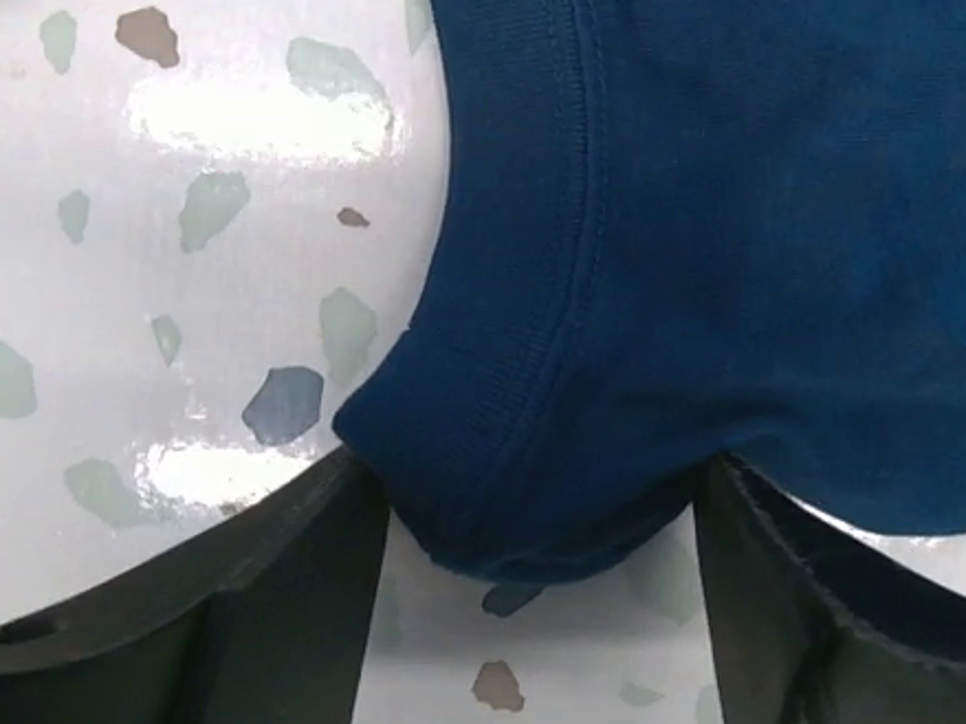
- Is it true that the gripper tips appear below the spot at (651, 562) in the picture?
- no
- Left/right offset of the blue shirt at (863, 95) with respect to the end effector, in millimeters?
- right by 56mm
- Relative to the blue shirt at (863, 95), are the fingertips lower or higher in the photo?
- lower
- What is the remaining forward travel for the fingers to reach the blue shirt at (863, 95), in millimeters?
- 44mm
